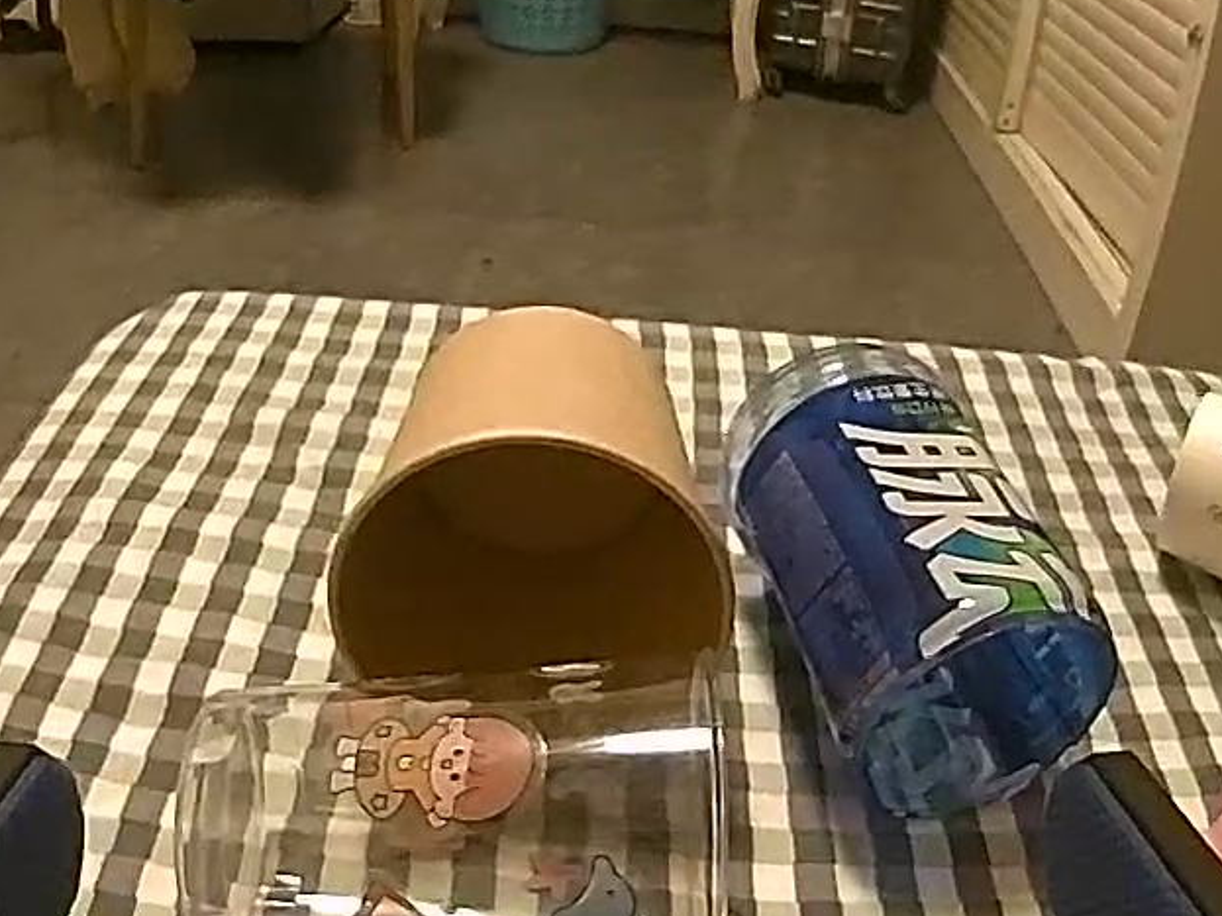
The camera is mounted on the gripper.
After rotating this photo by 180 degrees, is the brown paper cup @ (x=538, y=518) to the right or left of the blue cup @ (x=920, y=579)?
right
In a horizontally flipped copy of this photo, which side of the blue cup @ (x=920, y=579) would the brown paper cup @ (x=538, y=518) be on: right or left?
right
